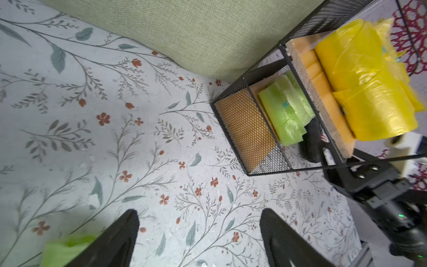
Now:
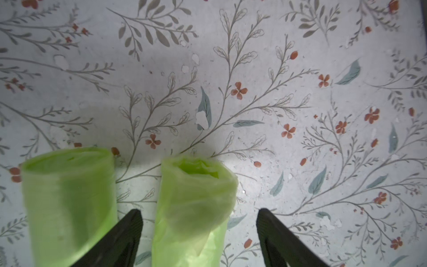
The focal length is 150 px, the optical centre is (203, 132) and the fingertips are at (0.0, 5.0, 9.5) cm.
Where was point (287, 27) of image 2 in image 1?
[155, 138]
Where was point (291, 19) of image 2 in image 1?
[157, 134]
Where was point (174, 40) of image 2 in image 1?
[75, 147]
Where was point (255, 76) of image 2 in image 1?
[137, 166]
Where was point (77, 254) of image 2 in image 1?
out of view
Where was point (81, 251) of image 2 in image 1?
out of view
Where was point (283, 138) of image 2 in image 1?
[161, 205]
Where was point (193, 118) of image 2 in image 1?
[86, 201]
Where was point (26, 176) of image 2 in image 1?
out of view
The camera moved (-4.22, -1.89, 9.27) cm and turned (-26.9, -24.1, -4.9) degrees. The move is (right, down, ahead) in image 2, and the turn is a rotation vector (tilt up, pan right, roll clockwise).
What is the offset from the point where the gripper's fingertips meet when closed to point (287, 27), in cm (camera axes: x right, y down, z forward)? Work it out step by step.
Same point in image 1: (155, 138)
Lens distortion: small
With the camera's turn undone = (155, 138) rotated by (26.9, 24.1, 4.9) degrees = (222, 62)
Shift in x = 222 − 287 = -65 px
Pixels from centre = 222 − 203 = 19 px
Depth = (focal length × move right − pixels from centre × move ahead) / shift = (150 × (-4.22) − 19 × 9.27) / (-65) = (-633 − 176.13) / (-65) = -809.13 / (-65) = 12.4 cm
Right of the camera ≈ 7.0 cm
Down from the camera ≈ -8.2 cm
Offset = (right, down, depth) − fingertips = (7.0, -8.2, 12.4) − (0.0, 5.0, 9.5) = (7.0, -13.2, 2.9) cm
Between the fingers? no
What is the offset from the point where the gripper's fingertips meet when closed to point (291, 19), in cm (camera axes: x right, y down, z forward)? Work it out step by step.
Same point in image 1: (157, 134)
Lens distortion: small
With the camera's turn undone = (157, 134) rotated by (26.9, 24.1, 4.9) degrees = (224, 57)
Shift in x = 224 − 291 = -67 px
Pixels from centre = 224 − 203 = 21 px
Depth = (focal length × move right − pixels from centre × move ahead) / shift = (150 × (-4.22) − 21 × 9.27) / (-67) = (-633 − 194.67) / (-67) = -827.67 / (-67) = 12.4 cm
Right of the camera ≈ 7.4 cm
Down from the camera ≈ -8.8 cm
Offset = (right, down, depth) − fingertips = (7.4, -8.8, 12.4) − (0.0, 5.0, 9.5) = (7.4, -13.8, 2.9) cm
Between the fingers? no
